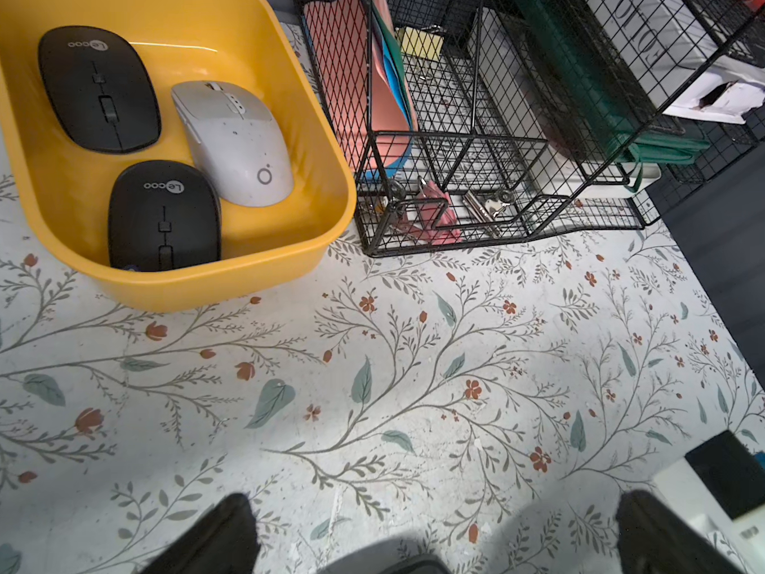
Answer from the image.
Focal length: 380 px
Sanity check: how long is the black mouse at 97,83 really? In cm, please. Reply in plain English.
It's about 8.5 cm long.
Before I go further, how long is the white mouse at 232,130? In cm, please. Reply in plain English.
I'd say 9.0 cm.
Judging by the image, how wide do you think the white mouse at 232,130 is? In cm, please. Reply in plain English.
The white mouse at 232,130: about 6.1 cm.
